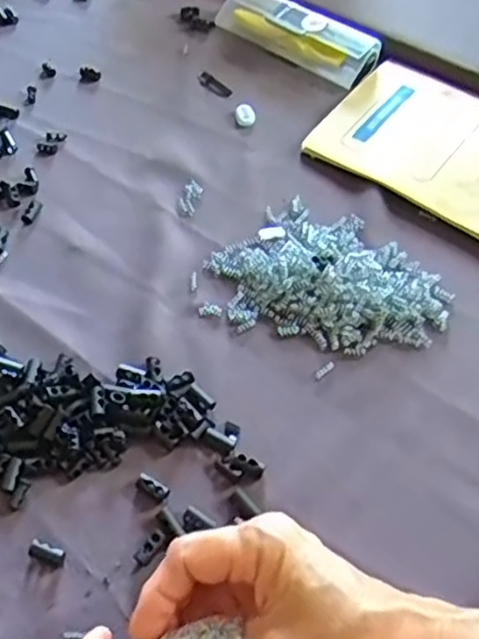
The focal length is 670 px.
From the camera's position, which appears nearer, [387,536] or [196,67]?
[387,536]

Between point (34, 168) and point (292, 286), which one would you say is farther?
point (34, 168)

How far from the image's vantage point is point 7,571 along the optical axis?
359mm

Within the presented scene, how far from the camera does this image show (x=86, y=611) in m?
0.35

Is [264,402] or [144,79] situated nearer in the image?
[264,402]

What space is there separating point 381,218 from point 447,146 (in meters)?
0.08

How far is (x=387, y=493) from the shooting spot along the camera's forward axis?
39.6cm

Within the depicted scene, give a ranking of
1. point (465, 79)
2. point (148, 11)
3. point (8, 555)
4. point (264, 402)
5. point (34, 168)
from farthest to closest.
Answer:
point (148, 11)
point (465, 79)
point (34, 168)
point (264, 402)
point (8, 555)

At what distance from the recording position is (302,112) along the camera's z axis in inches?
22.34

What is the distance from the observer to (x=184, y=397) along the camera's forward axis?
0.41 metres

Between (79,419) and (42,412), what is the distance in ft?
0.07

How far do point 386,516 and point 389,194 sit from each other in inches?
9.34

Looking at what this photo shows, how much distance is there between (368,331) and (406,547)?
0.424 ft

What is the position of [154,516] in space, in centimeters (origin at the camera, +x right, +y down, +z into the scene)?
(-4.7, 10.6, 37.4)

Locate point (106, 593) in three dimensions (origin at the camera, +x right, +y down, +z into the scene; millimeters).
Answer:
(-69, 139, 356)

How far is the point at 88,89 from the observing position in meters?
0.58

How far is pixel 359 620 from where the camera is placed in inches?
10.96

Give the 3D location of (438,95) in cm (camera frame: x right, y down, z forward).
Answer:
(16.9, -19.2, 57.3)

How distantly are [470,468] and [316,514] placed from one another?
0.303 feet

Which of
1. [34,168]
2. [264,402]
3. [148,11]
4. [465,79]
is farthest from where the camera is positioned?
[148,11]

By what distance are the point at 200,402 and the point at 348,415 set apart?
0.09 m

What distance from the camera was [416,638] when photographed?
282 mm

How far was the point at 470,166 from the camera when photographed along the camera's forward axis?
511mm
